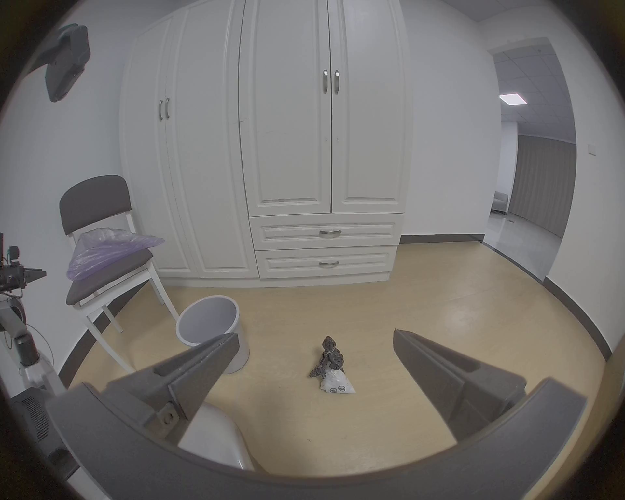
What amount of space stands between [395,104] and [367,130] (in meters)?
0.204

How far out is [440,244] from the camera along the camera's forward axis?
4.910 feet

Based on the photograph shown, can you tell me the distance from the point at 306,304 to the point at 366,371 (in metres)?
0.448

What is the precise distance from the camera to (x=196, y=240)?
0.822 m

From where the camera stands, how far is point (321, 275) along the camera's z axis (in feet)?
3.177

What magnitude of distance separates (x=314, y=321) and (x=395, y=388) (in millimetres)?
449

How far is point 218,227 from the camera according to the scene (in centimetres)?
79.8

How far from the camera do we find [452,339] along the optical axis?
0.587 m

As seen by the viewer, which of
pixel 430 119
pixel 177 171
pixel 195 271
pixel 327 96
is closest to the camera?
pixel 327 96

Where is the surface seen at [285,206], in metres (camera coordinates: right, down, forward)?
(-0.126, -0.206, 0.774)

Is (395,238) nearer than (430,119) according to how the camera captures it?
Yes

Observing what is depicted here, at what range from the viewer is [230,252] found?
868mm

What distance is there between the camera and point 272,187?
28.76 inches

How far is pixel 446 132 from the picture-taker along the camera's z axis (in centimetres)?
106.0

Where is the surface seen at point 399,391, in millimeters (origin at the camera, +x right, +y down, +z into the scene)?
(305, 495, 442)

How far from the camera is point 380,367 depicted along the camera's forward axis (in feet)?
1.778

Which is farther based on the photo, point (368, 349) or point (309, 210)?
point (309, 210)

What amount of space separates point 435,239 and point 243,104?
1.921 meters

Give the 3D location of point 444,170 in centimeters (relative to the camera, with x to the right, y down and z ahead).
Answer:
(121.7, -73.1, 121.5)

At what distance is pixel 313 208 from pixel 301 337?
0.587 m

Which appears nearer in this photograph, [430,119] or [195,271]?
[195,271]

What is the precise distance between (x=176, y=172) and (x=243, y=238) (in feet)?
1.604

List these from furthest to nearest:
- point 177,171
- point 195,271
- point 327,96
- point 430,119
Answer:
point 430,119
point 195,271
point 177,171
point 327,96
